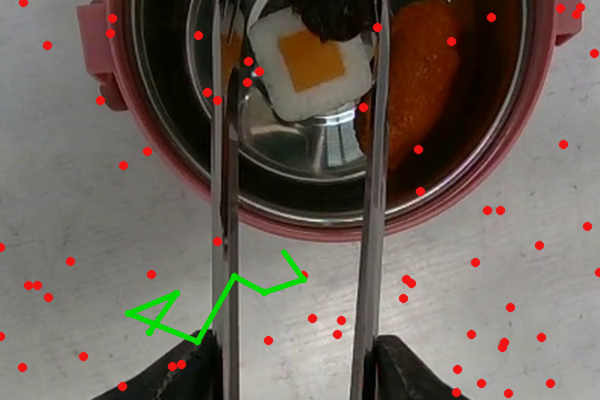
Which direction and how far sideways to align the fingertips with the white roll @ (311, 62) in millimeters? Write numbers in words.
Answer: right two millimetres
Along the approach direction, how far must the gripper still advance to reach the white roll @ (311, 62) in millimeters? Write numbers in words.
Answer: one hundred twenty-five millimetres
